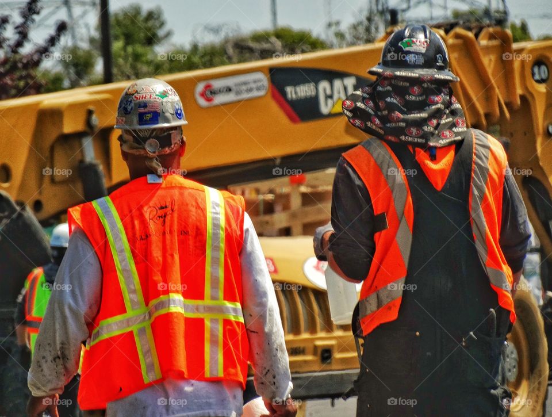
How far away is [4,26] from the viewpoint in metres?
26.5

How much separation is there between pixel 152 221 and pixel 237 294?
396mm

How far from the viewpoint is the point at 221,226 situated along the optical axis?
20.6 feet

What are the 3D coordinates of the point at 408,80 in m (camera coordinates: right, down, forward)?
(0.54, -0.52, 7.47)

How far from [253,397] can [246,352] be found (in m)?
6.73

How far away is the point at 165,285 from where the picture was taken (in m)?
6.08

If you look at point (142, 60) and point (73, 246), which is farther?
point (142, 60)

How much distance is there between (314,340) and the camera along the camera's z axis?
44.6 feet

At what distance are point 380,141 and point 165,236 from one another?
155 centimetres

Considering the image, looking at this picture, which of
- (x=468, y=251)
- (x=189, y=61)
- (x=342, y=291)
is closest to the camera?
(x=468, y=251)

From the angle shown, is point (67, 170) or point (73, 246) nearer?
point (73, 246)

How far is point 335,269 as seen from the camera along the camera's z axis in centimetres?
754

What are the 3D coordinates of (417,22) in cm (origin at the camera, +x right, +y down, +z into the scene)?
(198, -261, 2561)

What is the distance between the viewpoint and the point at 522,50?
1578 centimetres

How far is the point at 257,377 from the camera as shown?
6.44 meters

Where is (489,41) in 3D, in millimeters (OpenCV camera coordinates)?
(1793, -1408, 15353)

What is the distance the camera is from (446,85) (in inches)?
298

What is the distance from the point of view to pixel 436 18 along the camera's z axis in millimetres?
27488

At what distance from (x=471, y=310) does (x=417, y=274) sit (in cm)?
26

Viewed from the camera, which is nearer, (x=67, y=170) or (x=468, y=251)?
(x=468, y=251)

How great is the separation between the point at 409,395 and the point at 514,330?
711 cm

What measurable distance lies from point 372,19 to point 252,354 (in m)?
26.3

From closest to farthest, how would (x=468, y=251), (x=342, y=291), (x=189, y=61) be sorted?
1. (x=468, y=251)
2. (x=342, y=291)
3. (x=189, y=61)
